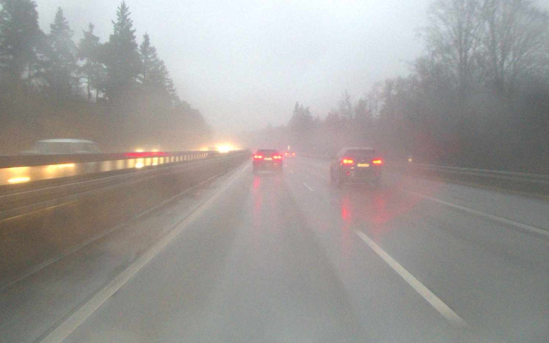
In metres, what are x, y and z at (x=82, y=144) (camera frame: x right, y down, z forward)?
(-7.31, -0.98, 23.22)

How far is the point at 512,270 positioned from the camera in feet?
25.8

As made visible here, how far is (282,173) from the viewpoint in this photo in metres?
36.5

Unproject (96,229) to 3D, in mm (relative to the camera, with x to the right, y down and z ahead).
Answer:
(-2969, 923, 10236)

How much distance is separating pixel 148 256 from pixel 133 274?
1.14 metres

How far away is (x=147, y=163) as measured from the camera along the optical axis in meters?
19.8

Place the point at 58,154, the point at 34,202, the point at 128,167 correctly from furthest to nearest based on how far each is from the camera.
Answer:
the point at 58,154 > the point at 128,167 > the point at 34,202

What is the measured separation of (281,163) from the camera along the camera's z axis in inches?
1436

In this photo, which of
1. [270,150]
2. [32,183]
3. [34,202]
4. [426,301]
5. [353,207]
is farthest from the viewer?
[270,150]

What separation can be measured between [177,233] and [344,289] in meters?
5.13

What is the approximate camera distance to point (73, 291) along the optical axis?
661 centimetres

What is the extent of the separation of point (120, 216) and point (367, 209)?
1445cm

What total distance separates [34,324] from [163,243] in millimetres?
4461

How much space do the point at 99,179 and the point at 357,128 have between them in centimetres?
1272

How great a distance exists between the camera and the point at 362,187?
24.4 metres

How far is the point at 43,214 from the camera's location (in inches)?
408

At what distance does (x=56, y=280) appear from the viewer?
7.13 metres

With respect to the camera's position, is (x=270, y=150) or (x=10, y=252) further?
(x=270, y=150)

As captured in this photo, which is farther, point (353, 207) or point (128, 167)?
point (353, 207)

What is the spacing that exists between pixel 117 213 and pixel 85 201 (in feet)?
5.59

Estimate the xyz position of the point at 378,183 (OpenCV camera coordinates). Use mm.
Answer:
(4217, 452, 24503)

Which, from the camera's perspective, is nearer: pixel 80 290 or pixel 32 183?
pixel 80 290

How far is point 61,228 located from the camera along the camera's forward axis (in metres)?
8.94
